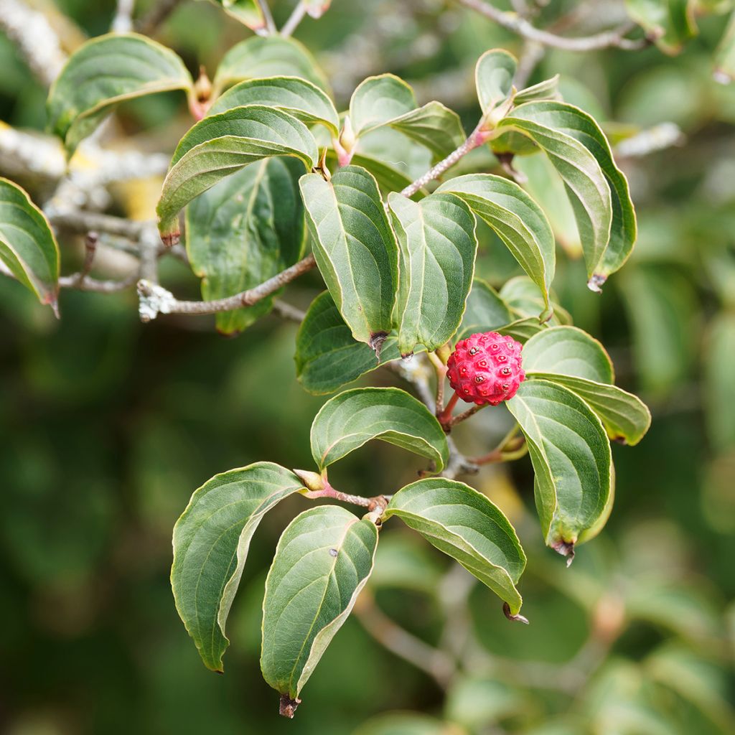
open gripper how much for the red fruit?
Approximately 0.8 inches.
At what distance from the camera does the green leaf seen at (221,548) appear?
Roughly 12.3 inches.
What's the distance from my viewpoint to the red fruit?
Maybe 12.3 inches.
